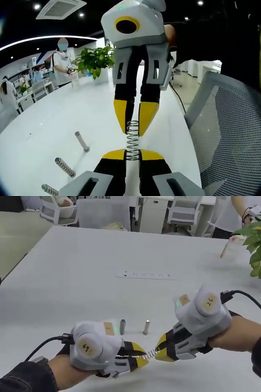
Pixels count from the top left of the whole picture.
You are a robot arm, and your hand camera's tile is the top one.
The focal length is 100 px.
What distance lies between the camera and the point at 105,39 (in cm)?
170.1

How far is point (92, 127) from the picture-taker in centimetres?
28.2

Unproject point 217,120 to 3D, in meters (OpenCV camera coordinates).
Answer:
(0.209, 0.050, 0.159)

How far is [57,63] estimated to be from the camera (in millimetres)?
1082

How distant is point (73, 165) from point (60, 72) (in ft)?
5.034

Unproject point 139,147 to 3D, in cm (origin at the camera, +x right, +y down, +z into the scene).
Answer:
(1.9, 11.1, 19.8)

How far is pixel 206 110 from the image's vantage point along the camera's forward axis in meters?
0.209

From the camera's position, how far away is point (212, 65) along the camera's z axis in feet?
7.597

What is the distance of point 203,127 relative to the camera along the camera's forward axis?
7.93 inches

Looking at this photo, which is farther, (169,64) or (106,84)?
(106,84)

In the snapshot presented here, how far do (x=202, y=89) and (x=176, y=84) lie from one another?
10.368 ft

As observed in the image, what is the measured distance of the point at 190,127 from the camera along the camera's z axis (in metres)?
0.256

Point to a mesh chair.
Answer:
[239,128]

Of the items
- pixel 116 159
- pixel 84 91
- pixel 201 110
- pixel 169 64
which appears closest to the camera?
pixel 116 159

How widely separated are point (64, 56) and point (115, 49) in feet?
5.089

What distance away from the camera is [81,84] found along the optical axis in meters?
0.933

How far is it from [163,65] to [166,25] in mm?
113
